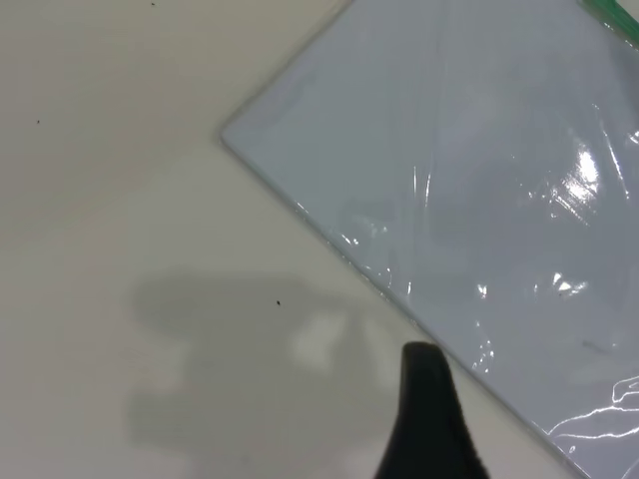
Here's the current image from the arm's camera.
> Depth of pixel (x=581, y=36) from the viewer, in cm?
About 37.0 cm.
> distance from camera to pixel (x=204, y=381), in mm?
About 319 mm.
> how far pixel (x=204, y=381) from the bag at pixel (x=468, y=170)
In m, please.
About 0.188 m.
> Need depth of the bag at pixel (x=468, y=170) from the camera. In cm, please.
About 35.2 cm.
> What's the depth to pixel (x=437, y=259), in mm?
About 344 mm.
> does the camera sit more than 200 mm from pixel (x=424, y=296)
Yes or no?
Yes.
